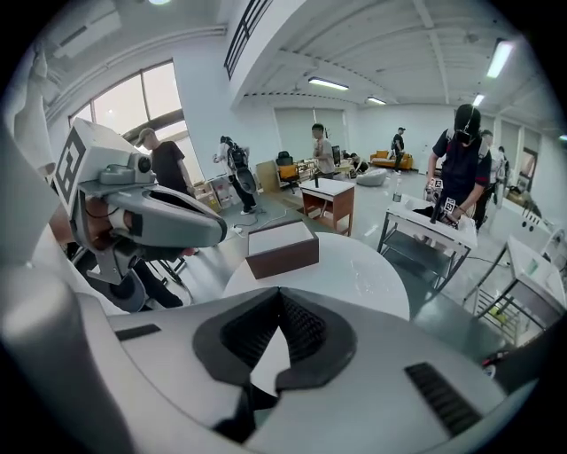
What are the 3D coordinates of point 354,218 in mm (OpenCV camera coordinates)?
(1300, -105, 2164)

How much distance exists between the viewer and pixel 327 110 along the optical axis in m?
3.951

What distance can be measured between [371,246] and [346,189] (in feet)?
2.757

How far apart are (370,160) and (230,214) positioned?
5.661 meters

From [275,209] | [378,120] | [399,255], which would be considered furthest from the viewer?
[378,120]

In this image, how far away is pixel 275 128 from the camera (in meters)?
3.548

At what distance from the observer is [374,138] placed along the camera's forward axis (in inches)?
166.21

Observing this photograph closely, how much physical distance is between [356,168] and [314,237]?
16.359ft

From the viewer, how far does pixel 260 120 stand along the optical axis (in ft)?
10.751

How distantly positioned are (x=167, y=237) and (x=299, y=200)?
9.234 feet

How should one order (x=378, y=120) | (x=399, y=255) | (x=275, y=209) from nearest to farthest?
(x=399, y=255) < (x=275, y=209) < (x=378, y=120)

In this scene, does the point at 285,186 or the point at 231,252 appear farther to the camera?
the point at 285,186

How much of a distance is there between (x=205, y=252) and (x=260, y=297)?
7.084ft

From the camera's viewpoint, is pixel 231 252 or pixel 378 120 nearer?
pixel 231 252

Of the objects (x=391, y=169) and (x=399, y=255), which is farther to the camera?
(x=391, y=169)

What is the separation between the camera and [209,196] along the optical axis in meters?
2.864

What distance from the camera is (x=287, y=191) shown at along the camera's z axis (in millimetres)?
3945

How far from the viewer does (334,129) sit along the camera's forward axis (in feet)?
14.298

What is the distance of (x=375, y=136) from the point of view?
4157 millimetres

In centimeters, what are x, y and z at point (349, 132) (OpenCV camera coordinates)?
(282.2, -377.3, 448.2)

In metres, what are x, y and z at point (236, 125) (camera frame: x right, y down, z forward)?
(-1.193, -2.712, 3.067)

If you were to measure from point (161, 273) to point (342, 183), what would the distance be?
9.375 ft

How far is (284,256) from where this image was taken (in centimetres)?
36.6
